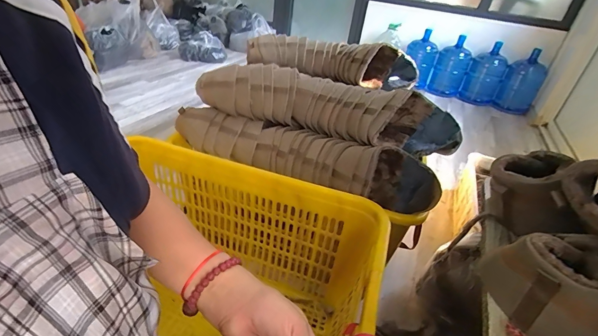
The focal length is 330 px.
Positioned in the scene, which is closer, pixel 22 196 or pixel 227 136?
pixel 22 196

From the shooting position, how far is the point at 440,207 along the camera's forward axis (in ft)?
5.341

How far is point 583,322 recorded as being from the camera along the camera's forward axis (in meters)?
0.357

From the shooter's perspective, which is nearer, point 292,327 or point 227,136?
point 292,327

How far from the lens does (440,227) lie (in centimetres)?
136.6

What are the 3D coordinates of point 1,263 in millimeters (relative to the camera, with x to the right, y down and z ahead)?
(-115, 37, 120)

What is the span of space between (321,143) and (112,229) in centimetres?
78.0

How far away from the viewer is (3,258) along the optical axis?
0.395 feet

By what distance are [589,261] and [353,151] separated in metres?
0.532

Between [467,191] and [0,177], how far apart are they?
1587 millimetres

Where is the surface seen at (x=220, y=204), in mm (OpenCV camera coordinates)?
(-224, 103, 914)

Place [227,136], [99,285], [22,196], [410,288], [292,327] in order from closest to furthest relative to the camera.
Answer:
[22,196]
[99,285]
[292,327]
[227,136]
[410,288]

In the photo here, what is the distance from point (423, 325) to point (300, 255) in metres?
0.449

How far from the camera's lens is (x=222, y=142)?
96.4 cm

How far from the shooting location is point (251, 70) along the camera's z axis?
0.991 metres

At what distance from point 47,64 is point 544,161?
623 mm

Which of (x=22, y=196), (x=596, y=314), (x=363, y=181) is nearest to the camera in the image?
(x=22, y=196)

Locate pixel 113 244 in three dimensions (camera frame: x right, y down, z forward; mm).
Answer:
(-107, 44, 181)

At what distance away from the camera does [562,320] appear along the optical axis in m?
0.370

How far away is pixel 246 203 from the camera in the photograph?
89.2cm

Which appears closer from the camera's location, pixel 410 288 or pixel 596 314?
pixel 596 314

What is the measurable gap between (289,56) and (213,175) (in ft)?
2.584

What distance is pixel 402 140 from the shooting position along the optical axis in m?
0.841
